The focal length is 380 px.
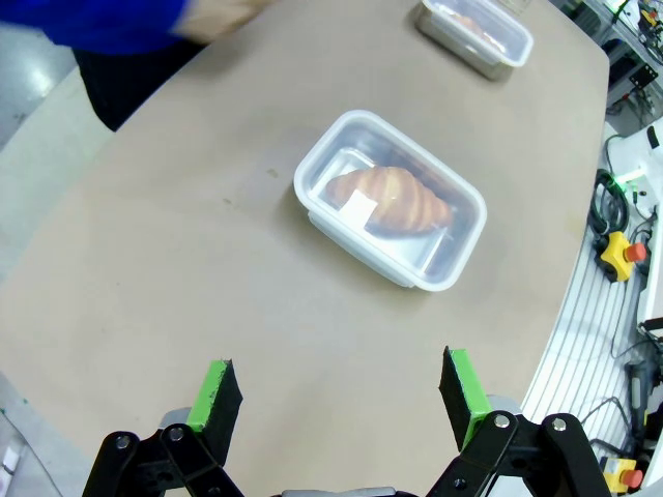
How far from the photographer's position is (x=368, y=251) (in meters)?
0.368

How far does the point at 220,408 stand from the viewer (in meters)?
0.114

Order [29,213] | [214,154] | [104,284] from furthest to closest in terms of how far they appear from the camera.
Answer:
[29,213]
[214,154]
[104,284]

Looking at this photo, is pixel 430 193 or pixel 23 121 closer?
pixel 430 193

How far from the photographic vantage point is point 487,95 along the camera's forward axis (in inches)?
20.15

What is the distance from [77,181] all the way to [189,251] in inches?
6.50

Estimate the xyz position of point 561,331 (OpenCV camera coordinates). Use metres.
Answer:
(0.426, 0.144, 0.597)

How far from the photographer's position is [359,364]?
38.0 centimetres

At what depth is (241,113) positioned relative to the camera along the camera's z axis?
0.419 meters

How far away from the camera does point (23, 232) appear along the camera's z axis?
111.9 centimetres

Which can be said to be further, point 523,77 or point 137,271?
point 523,77

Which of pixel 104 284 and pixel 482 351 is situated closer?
pixel 104 284

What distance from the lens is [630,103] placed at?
165.3cm

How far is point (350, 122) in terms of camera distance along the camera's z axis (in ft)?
1.245

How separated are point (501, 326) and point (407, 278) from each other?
0.547 ft

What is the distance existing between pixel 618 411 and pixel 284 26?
96.2 cm

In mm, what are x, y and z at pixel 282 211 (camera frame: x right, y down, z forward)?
(-53, -46, 401)

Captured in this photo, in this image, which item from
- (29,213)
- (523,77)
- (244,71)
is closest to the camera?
(244,71)

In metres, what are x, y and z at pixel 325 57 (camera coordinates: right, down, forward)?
(-0.008, -0.267, 0.465)

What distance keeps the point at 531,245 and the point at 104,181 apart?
1.778 ft

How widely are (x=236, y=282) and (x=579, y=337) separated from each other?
0.632 m

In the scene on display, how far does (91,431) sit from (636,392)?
96.0 cm

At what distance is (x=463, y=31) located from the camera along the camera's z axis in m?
0.466
